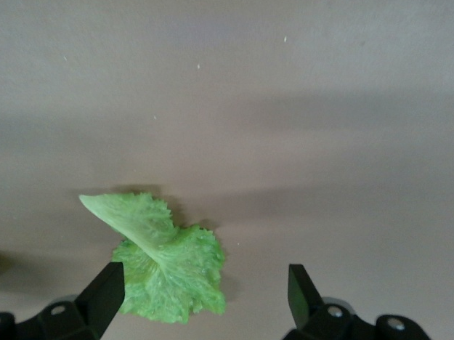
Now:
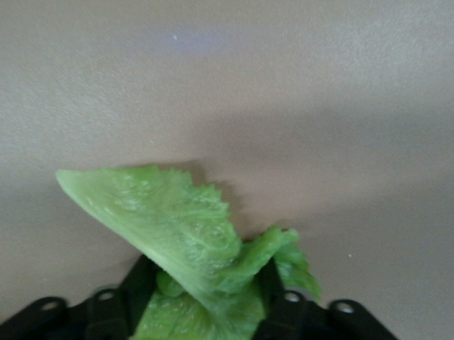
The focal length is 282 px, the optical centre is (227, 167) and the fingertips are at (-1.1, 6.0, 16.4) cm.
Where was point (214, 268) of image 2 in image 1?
[161, 241]
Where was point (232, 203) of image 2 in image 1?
[174, 208]
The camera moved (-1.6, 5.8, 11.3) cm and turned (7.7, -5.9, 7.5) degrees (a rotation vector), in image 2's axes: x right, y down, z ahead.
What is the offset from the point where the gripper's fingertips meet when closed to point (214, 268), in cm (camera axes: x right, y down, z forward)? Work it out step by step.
Same point in image 1: (161, 241)
Lens distortion: small
With the camera's turn undone = (161, 241) rotated by (-7.7, 5.9, -7.5) degrees = (202, 288)
Shift in y = 288 - 268 = 20 px
Pixels from centre = 288 - 167 = 121 px
Depth = (focal length · move down - pixels from centre · move ahead) / shift = (282 · 5.8 - 121 · 11.3) / 20 = (1635.6 - 1367.3) / 20 = 268.3 / 20 = 13.4 cm
Right of the camera = (x - centre x) · depth / focal length = (214 - 227) · 13.4 / 282 = -0.6 cm
Down from the camera = (y - centre y) · depth / focal length = (268 - 167) · 13.4 / 282 = 4.8 cm
From the fingertips = (right, down, depth) - fingertips = (-0.6, 4.8, 13.4) - (-1.1, 6.0, 16.4) = (0.5, -1.2, -3.0) cm
Would the fingertips close on that exact spot? maybe
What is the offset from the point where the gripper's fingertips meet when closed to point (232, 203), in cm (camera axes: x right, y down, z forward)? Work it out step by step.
Same point in image 1: (174, 208)
Lens distortion: small
With the camera's turn undone = (174, 208) rotated by (-7.7, 5.9, -7.5) degrees = (211, 252)
Shift in y = 252 - 203 = 49 px
Pixels from centre = 252 - 167 = 85 px
Depth = (focal length · move down - pixels from centre · move ahead) / shift = (282 · 5.8 - 85 · 11.3) / 49 = (1635.6 - 960.5) / 49 = 675.1 / 49 = 13.8 cm
Right of the camera = (x - centre x) · depth / focal length = (232 - 227) · 13.8 / 282 = 0.2 cm
Down from the camera = (y - centre y) · depth / focal length = (203 - 167) · 13.8 / 282 = 1.8 cm
From the fingertips = (right, down, depth) - fingertips = (0.2, 1.8, 13.8) - (-1.1, 6.0, 16.4) = (1.3, -4.2, -2.6) cm
Would the fingertips close on that exact spot? no
